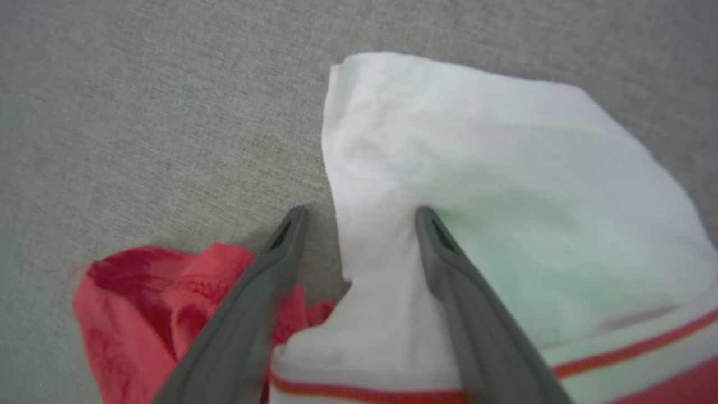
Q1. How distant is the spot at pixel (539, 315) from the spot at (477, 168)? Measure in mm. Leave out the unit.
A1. 55

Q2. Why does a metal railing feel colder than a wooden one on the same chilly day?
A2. Metal conducts heat away from your hand faster than wood does.

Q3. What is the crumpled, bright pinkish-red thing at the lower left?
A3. A piece of fabric

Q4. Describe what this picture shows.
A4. Two dark gripper fingers reach over a white cloth with red stripes and a crumpled red cloth, both lying on a grey surface.

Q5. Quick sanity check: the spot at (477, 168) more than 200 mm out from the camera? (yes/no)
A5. No.

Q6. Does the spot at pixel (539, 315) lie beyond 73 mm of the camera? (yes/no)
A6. Yes.

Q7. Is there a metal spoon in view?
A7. No, there isn't one.

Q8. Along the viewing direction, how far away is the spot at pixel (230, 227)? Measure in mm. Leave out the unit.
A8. 104

